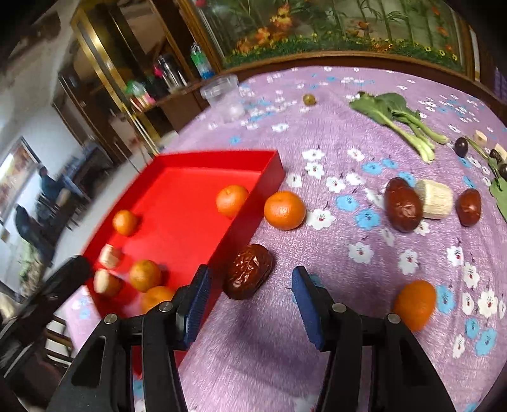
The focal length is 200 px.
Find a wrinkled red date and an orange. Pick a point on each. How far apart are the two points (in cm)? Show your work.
Wrinkled red date: at (249, 272), depth ≈ 12.8 cm
Orange: at (284, 210), depth ≈ 14.8 cm
Gap in the image plane ≈ 5.0 cm
Depth gap = 14.8 − 12.8 = 2.0 cm
Straight-line distance = √(gap in the image plane² + depth gap²) = √(5.0² + 2.0²) = 5.4 cm
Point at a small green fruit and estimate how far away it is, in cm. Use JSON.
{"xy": [309, 99], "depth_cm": 28.5}
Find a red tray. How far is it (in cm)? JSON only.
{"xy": [272, 165], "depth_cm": 17.8}
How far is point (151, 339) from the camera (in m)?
0.055
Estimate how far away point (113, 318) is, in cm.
6.2
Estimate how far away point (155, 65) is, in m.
1.259
